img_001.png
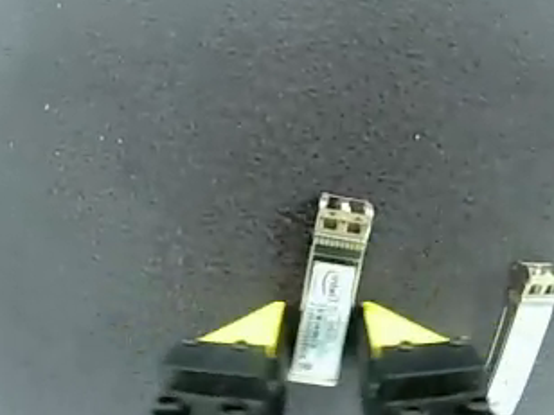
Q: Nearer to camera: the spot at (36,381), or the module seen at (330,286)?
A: The module seen at (330,286)
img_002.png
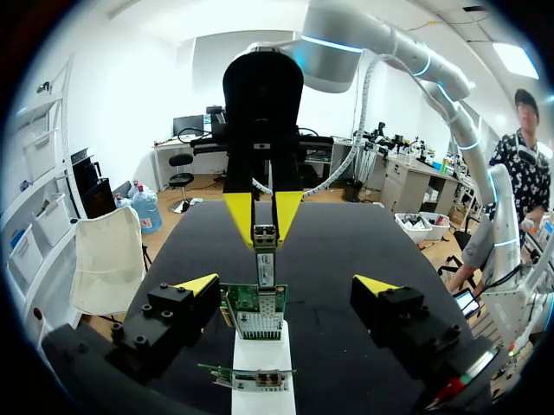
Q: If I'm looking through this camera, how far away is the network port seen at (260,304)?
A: 0.154m
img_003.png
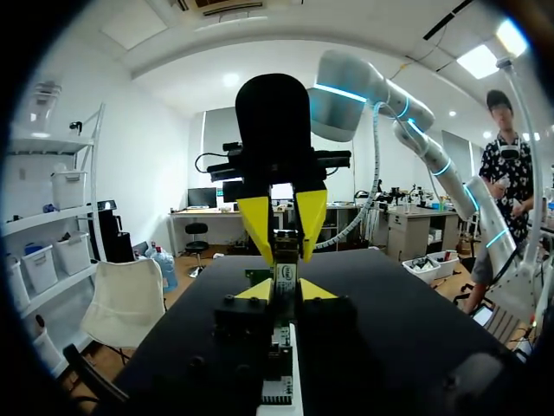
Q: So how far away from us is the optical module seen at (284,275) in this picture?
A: 0.105m
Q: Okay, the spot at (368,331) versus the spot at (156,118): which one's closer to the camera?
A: The spot at (368,331)
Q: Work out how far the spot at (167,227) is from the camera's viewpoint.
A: 2.431m
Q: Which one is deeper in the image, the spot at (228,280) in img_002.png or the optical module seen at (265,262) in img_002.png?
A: The spot at (228,280) in img_002.png
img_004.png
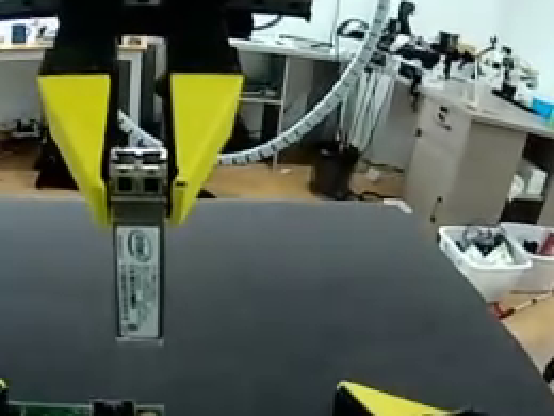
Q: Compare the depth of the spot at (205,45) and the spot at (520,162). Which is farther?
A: The spot at (520,162)
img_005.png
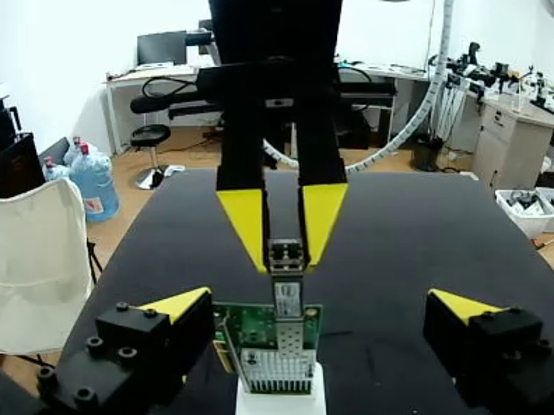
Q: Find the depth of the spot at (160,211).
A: 0.489m
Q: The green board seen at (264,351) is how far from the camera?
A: 0.176m
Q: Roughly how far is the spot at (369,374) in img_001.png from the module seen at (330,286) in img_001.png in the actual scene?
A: 0.028m
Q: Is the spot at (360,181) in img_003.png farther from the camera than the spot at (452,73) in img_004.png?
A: Yes
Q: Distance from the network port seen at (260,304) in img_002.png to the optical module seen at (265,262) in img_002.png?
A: 0.060m
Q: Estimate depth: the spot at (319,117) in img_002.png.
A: 2.557m
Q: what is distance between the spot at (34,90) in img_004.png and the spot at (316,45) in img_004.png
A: 1.803m
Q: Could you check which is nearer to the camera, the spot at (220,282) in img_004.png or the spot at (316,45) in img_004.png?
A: The spot at (220,282) in img_004.png
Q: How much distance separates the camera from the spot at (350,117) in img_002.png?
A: 2.550m
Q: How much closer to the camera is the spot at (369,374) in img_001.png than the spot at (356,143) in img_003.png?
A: 2.873m
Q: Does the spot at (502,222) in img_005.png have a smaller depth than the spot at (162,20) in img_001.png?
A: No
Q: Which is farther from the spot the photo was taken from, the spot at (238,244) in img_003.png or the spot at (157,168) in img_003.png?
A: The spot at (238,244) in img_003.png
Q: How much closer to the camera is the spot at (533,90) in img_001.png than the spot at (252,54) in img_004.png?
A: 2.499m
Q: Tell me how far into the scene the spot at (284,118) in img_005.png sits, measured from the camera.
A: 0.169m
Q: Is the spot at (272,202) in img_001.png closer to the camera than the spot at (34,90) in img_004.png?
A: Yes
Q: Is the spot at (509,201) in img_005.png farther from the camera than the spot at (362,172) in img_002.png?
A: No
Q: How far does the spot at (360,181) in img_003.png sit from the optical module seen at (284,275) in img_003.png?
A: 3.254m
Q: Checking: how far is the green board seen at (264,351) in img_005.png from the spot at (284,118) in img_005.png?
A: 0.147m
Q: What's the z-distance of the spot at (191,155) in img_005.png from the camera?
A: 2.519m
